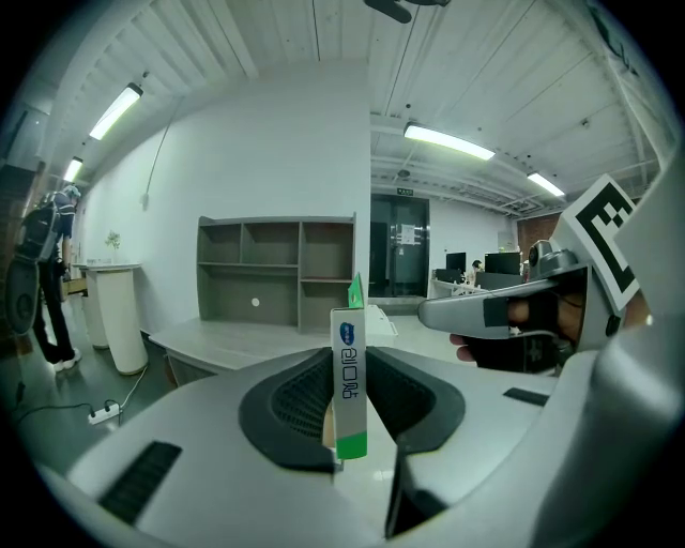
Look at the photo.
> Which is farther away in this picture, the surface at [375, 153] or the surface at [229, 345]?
I'd go with the surface at [375, 153].
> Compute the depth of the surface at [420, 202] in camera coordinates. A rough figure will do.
The surface at [420, 202] sits about 331 cm away.
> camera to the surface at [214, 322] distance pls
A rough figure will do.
Roughly 70 cm.
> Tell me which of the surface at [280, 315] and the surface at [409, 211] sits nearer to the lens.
That would be the surface at [280, 315].
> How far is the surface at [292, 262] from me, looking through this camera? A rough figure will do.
Roughly 78 cm.
